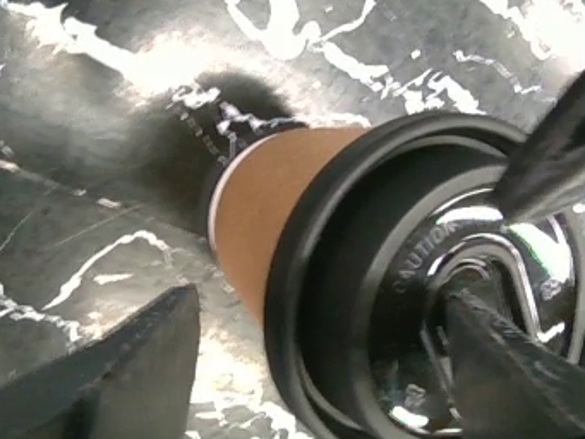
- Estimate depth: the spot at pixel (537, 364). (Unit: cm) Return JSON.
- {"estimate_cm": 9.8}
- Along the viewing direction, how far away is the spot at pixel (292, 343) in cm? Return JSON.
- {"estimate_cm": 14.2}
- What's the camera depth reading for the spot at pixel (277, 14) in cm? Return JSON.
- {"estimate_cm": 22.3}
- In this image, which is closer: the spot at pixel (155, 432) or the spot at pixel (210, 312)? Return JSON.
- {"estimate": "spot at pixel (155, 432)"}
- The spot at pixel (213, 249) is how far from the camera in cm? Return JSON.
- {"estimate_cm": 22.9}
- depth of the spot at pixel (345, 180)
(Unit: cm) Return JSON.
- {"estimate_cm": 14.0}
